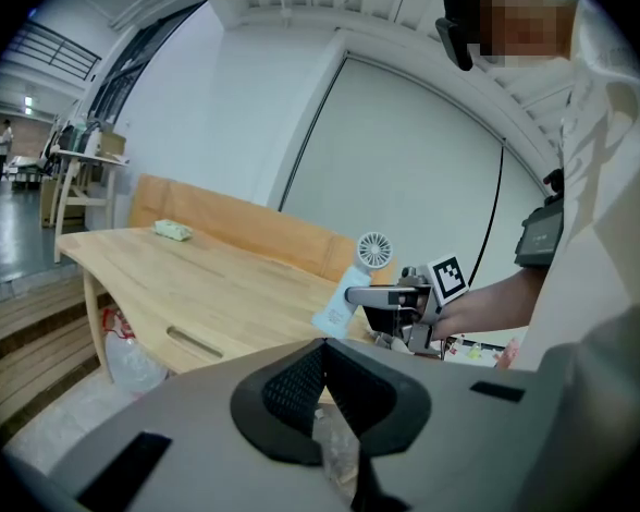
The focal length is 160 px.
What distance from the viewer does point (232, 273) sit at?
1.835ft

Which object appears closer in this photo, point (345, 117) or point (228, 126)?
point (228, 126)

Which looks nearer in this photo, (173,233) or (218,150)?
(173,233)

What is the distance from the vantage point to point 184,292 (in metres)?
0.347

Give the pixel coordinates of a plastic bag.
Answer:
(123, 346)

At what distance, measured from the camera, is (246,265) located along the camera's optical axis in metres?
0.695

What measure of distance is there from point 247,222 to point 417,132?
4.746 ft

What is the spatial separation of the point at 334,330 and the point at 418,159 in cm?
140.1

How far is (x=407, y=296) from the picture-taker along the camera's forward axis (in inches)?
8.84

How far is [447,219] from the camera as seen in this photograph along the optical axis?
1.107 metres

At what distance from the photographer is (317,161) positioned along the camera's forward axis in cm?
110.4

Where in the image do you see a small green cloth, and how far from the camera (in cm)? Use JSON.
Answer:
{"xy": [174, 231], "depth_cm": 61.4}

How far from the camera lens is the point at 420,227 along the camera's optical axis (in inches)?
44.56

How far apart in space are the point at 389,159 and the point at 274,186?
0.854m

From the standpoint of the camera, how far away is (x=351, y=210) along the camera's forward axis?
1.147 m

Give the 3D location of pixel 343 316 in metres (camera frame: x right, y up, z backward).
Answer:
(0.036, -0.093, -0.243)

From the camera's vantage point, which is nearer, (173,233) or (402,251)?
(173,233)

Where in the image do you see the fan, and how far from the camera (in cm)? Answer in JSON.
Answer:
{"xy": [374, 251], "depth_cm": 24.5}

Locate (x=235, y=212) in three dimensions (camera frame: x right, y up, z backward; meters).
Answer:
(-0.506, 0.260, -0.911)

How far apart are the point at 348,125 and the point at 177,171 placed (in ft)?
4.354
